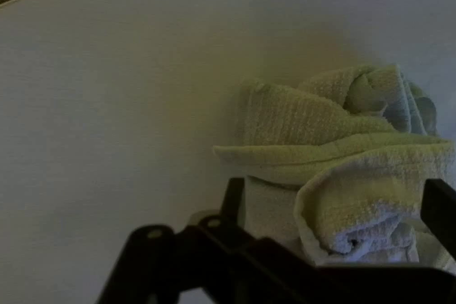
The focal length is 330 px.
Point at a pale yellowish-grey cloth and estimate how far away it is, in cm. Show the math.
Pixel: (337, 154)
Opposite edges: (242, 169), (454, 168)
Size in pixels = sqrt((454 - 242)^2 + (169 - 168)^2) = 212 px
Real size ≈ 13.8 cm
Distance = focal length * real size / size in pixels = 330 * 13.8 / 212 = 21.5 cm
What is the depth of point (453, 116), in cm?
25.6
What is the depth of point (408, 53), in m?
0.25
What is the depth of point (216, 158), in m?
0.27
